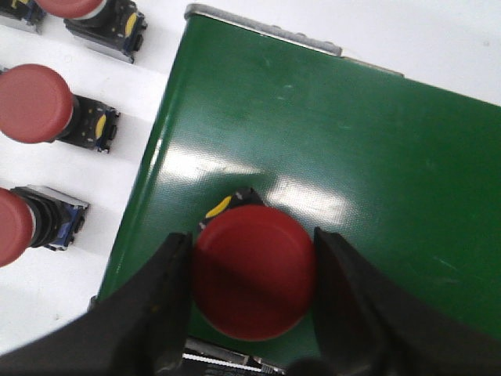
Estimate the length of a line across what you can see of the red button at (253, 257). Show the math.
Physical span ≈ 3.9 cm
Endpoints: (253, 203), (253, 341)
Span in the image = 341 - 203 = 138 px
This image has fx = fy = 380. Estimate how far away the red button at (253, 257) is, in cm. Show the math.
Depth = focal length × physical span / span in the image = 380 × 3.9 / 138 = 10.7 cm
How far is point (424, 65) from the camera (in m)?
0.264
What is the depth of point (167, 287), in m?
0.081
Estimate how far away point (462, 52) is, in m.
0.265
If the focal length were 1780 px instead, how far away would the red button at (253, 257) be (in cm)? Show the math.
Depth = focal length × physical span / span in the image = 1780 × 3.9 / 138 = 50.3 cm
